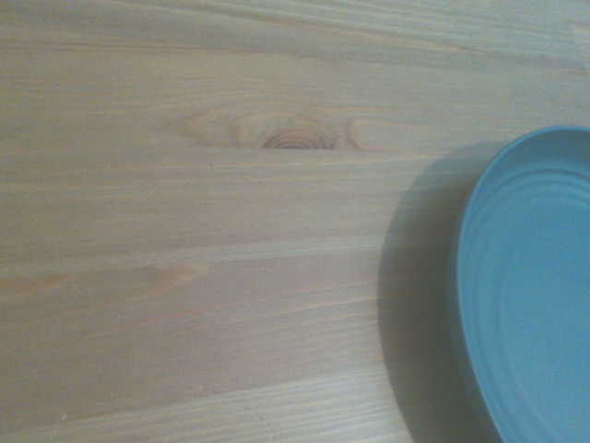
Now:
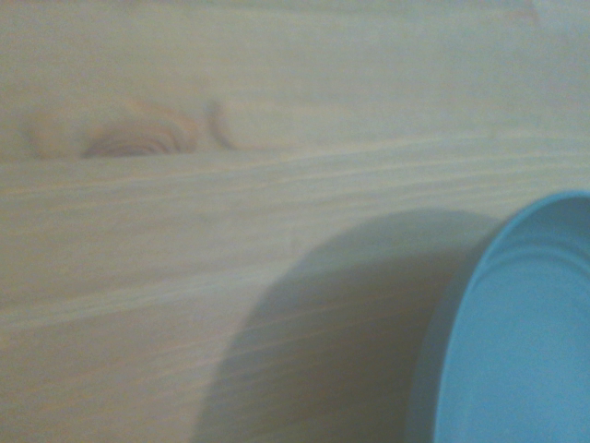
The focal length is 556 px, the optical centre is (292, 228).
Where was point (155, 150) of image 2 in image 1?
[308, 148]
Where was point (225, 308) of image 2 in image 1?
[352, 266]
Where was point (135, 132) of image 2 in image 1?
[296, 134]
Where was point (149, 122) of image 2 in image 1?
[305, 128]
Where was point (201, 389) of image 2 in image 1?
[335, 321]
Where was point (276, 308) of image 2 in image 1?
[387, 271]
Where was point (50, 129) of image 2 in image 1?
[243, 127]
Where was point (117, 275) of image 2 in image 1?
[281, 231]
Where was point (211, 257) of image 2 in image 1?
[343, 227]
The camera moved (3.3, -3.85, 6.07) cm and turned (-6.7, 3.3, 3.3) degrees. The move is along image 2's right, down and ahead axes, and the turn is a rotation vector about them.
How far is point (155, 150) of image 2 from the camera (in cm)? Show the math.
Same point in image 1: (308, 148)
Lens distortion: small
With the camera's turn undone = (308, 148) rotated by (6.7, -3.3, -3.3) degrees = (269, 80)
Disparity in x = 269 - 155 = 114 px
Pixels from centre = 269 - 292 = -23 px
Depth = (focal length * move right - pixels from centre * move ahead) / disparity = (556 * 3.3 - (-23) * 6.07) / 114 = (1834.8 - (-139.61)) / 114 = 1974.41 / 114 = 17.3 cm
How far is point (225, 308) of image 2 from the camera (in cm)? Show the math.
Same point in image 1: (352, 266)
Lens distortion: small
With the camera's turn undone = (352, 266) rotated by (6.7, -3.3, -3.3) degrees = (320, 198)
Disparity in y = 198 - 308 = -110 px
Pixels from centre = 198 - 228 = -30 px
Depth = (focal length * move down - pixels from centre * move ahead) / disparity = (556 * (-3.85) - (-30) * 6.07) / (-110) = (-2140.6 - (-182.1)) / (-110) = -1958.5 / (-110) = 17.8 cm
